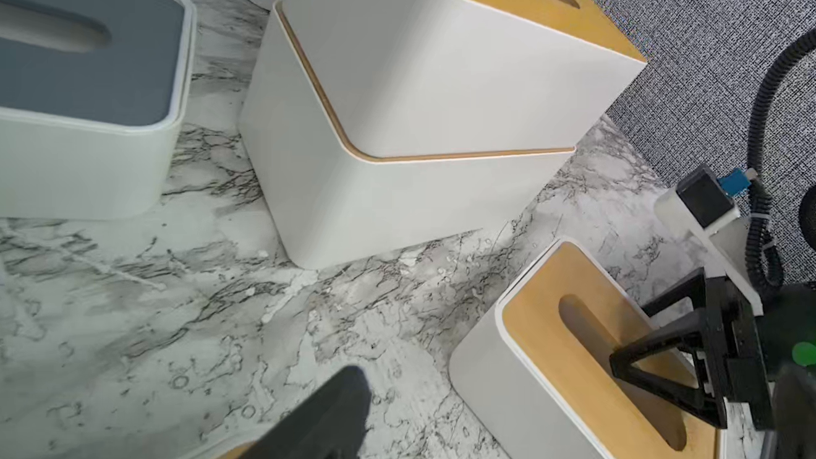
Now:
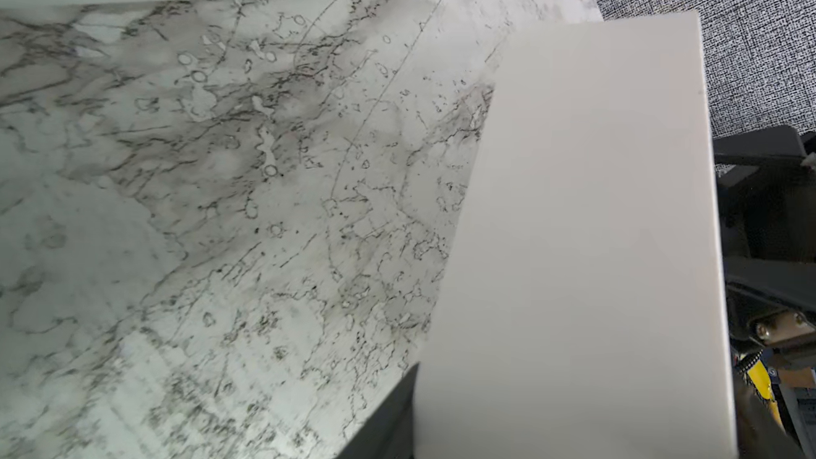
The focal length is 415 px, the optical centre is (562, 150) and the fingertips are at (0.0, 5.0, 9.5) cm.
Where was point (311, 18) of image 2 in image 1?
[493, 239]
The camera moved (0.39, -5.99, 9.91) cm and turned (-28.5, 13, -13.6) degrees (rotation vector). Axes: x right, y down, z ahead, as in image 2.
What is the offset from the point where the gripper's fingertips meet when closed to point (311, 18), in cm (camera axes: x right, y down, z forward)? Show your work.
In image 1: (493, 239)
Lens distortion: small
With the camera's turn undone = (493, 239) rotated by (28.5, -13, 13.6) degrees = (391, -6)
Parallax in x = 391 - 311 = 80 px
Pixels from centre = 391 - 562 = -171 px
Depth = (focal length * move right - pixels from centre * move ahead) / parallax = (415 * 0.39 - (-171) * 9.91) / 80 = (161.85 - (-1694.61)) / 80 = 1856.46 / 80 = 23.2 cm
Right of the camera: about -14.2 cm
Down from the camera: about -6.9 cm
Offset = (right, down, depth) - fingertips = (-14.2, -6.9, 23.2) - (0.0, 5.0, 9.5) = (-14.2, -11.9, 13.7) cm
Between the fingers? no
